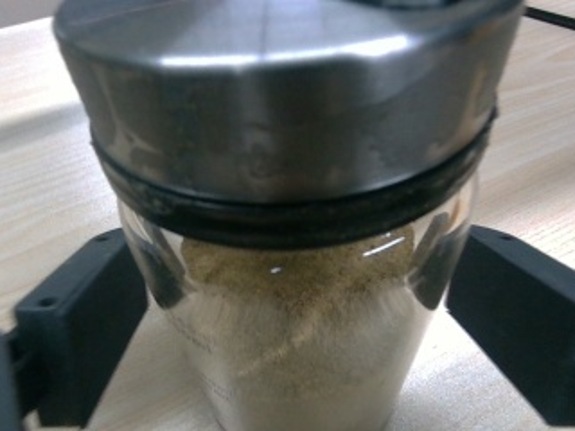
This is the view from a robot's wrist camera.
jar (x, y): [288, 297]
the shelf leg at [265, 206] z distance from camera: not in frame
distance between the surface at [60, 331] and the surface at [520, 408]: 11.6cm
